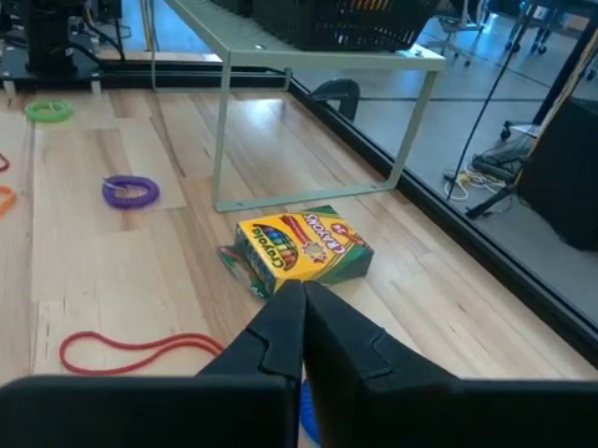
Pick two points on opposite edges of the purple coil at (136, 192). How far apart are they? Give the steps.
Physical span: about 5.3 cm
Edges: (102, 192), (158, 192)
Span in pixels = 158 - 102 = 56 px
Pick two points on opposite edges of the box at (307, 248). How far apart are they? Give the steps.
Physical span: about 10.5 cm
Edges: (242, 261), (361, 238)
Span in pixels = sqrt((361 - 242)^2 + (261 - 238)^2) = 121 px
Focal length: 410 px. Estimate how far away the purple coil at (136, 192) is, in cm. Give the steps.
Depth = focal length * physical span / span in pixels = 410 * 5.3 / 56 = 38.8 cm
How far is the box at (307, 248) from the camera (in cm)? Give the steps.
Depth = focal length * physical span / span in pixels = 410 * 10.5 / 121 = 35.6 cm
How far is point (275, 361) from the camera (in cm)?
6.2
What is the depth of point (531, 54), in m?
4.742
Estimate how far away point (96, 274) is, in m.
0.311
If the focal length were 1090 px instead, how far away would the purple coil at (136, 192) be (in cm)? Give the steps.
Depth = focal length * physical span / span in pixels = 1090 * 5.3 / 56 = 103.2 cm
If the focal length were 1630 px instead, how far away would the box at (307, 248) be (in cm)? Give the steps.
Depth = focal length * physical span / span in pixels = 1630 * 10.5 / 121 = 141.4 cm
